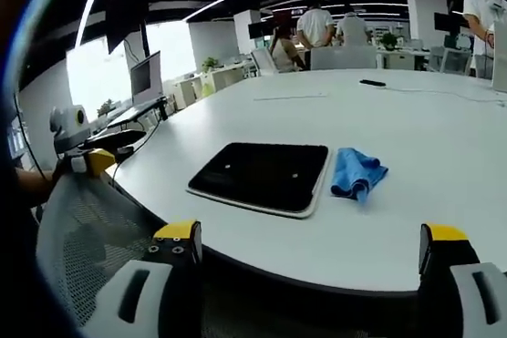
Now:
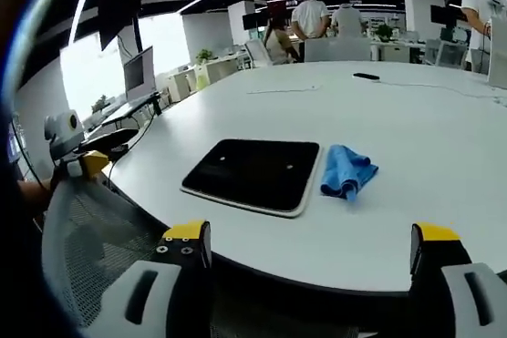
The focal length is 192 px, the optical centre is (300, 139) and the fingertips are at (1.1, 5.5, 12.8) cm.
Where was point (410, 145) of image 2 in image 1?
[417, 148]
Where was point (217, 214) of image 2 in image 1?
[224, 215]
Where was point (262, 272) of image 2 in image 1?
[271, 274]
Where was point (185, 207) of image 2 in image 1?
[191, 207]
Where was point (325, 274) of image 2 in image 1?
[334, 275]
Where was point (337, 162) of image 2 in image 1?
[347, 164]
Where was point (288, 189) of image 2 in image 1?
[297, 190]
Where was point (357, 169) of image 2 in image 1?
[367, 170]
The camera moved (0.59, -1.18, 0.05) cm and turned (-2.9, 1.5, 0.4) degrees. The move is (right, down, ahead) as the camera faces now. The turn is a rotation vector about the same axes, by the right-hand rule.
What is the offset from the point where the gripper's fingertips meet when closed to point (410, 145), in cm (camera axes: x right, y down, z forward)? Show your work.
Same point in image 1: (417, 148)
Lens distortion: too large to triangulate
Estimated depth ≈ 30.5 cm
Right of the camera ≈ 19.9 cm
Down from the camera ≈ 1.1 cm
From the fingertips = (right, down, depth) − fingertips = (19.9, 1.1, 30.5) − (1.1, 5.5, 12.8) = (18.8, -4.4, 17.7) cm
If I closed now, would that point be between the fingertips? no
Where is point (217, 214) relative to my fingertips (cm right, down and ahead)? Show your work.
Same point in image 1: (224, 215)
Lens distortion: too large to triangulate
Estimated depth ≈ 23.5 cm
Right of the camera ≈ -11.5 cm
Down from the camera ≈ 10.5 cm
From the fingertips = (right, down, depth) − fingertips = (-11.5, 10.5, 23.5) − (1.1, 5.5, 12.8) = (-12.6, 5.0, 10.7) cm
If I closed now, would that point be between the fingertips? no
